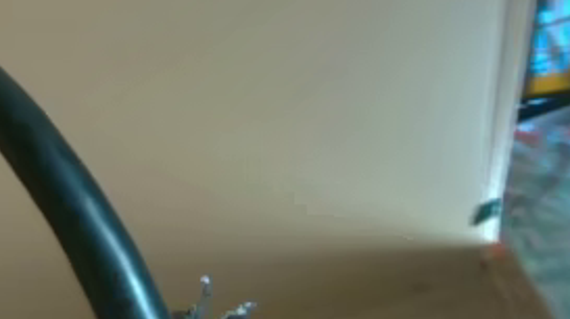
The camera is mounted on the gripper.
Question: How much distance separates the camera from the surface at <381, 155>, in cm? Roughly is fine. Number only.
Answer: 82

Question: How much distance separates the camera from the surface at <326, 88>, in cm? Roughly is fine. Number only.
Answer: 71

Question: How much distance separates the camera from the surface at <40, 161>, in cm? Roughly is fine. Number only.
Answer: 7

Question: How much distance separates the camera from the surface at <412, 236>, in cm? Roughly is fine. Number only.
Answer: 97

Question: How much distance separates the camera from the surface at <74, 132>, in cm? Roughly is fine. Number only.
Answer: 65

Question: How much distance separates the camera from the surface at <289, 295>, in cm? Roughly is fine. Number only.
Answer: 99

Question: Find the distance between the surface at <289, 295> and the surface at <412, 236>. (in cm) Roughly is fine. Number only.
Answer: 19

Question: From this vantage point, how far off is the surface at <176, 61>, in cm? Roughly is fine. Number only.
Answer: 62

